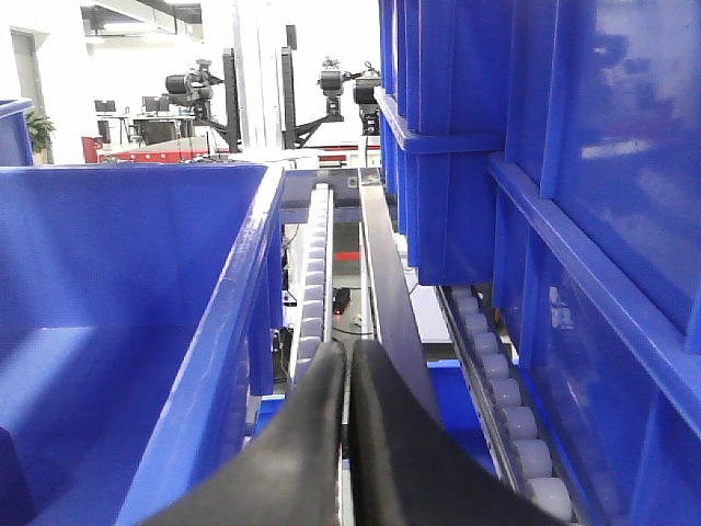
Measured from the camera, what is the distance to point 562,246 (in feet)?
1.14

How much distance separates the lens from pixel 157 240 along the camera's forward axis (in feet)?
1.72

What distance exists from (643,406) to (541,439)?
0.484 ft

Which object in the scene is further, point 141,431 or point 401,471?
point 141,431

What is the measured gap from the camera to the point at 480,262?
59.9 centimetres

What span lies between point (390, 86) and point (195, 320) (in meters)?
0.48

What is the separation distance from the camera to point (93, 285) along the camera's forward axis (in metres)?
0.54

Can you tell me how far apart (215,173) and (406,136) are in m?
0.19

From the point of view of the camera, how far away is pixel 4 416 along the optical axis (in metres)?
0.44

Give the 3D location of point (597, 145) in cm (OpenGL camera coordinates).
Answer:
(15.1, 6.1, -33.4)

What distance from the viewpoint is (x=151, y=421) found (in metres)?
0.43

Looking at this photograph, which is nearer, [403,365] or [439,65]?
[403,365]

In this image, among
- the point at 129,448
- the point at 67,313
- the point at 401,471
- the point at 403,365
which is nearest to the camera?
the point at 401,471

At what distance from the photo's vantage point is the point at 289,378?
50.6 cm

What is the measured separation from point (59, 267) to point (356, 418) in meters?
0.53

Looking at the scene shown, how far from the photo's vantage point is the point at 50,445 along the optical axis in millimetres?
407

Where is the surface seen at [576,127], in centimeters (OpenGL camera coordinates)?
(15.0, 7.8, -36.1)

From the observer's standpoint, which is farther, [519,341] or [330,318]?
[330,318]

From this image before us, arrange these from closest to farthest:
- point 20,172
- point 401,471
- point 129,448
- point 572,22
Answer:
point 401,471 → point 572,22 → point 129,448 → point 20,172

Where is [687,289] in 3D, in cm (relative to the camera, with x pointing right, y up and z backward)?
(15.3, -2.0, -24.9)

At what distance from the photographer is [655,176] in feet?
0.89

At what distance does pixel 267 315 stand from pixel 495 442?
0.21 m

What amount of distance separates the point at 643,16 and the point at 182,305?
456mm
